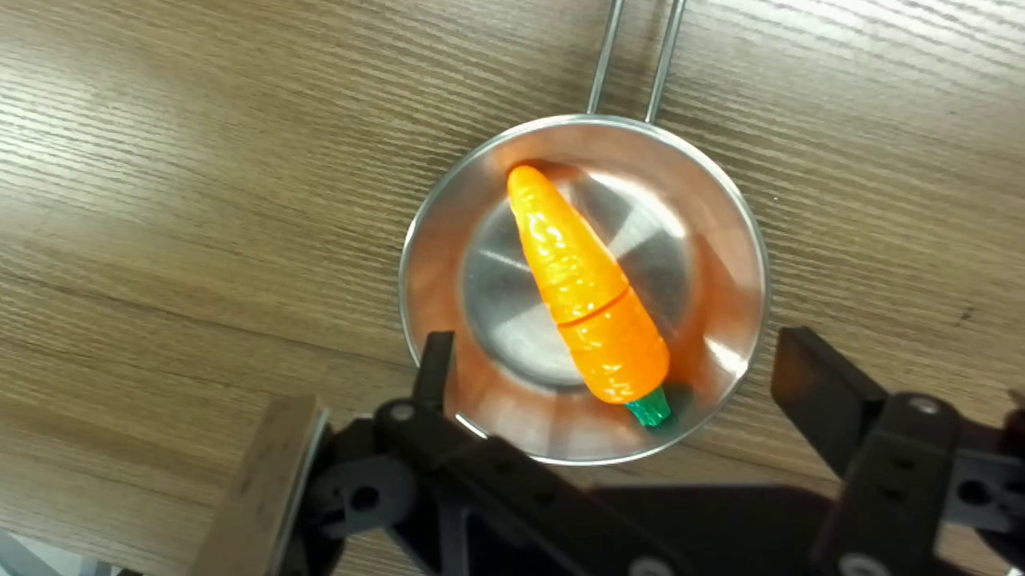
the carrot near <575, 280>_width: 3.2 cm
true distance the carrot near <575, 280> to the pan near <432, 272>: 5.8 cm
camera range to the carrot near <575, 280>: 21.3 cm
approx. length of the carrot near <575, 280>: 11.5 cm
